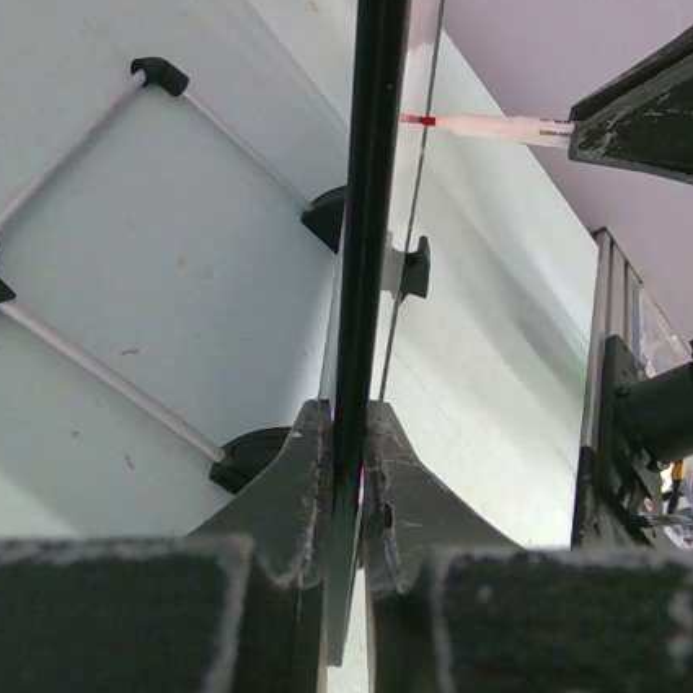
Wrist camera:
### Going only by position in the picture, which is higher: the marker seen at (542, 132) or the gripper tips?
the marker seen at (542, 132)

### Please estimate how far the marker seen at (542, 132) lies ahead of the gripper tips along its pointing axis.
about 144 millimetres

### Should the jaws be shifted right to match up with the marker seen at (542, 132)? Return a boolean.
true

